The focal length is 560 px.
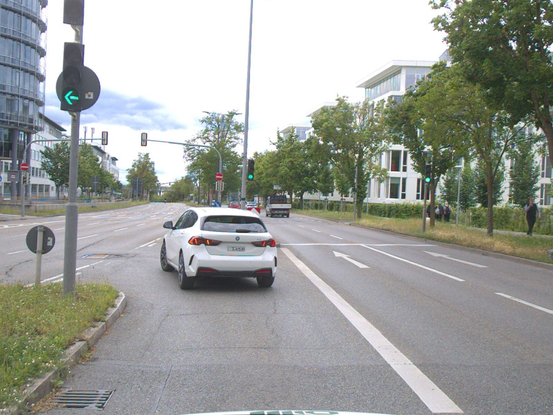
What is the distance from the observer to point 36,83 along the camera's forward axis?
256 ft

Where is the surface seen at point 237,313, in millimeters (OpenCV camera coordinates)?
(-571, 1495, 8258)

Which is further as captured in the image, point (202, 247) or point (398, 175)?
point (398, 175)

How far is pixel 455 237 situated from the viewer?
22.0 meters

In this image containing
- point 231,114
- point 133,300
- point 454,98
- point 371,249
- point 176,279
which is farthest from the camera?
point 231,114

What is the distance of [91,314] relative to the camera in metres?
6.76

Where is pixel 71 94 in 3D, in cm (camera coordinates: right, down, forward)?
(-267, -140, 722)

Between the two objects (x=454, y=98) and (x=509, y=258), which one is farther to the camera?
(x=454, y=98)

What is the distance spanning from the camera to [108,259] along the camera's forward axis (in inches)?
603

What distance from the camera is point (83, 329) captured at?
603cm

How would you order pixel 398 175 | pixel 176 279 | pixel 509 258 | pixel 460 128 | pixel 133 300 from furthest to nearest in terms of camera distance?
1. pixel 398 175
2. pixel 460 128
3. pixel 509 258
4. pixel 176 279
5. pixel 133 300

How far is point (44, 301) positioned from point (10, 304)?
49cm

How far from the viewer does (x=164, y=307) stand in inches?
349

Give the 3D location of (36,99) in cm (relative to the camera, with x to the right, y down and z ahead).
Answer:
(-3321, -1422, 7655)

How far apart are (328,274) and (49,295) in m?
6.99

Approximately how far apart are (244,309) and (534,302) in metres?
4.87

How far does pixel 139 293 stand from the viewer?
10.0 metres

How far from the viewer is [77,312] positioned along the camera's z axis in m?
6.81

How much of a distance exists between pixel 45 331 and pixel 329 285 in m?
6.33

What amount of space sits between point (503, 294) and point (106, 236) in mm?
18400

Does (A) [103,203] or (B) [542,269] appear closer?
(B) [542,269]

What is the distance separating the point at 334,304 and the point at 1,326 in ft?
16.5

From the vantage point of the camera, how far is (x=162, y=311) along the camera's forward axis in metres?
8.50
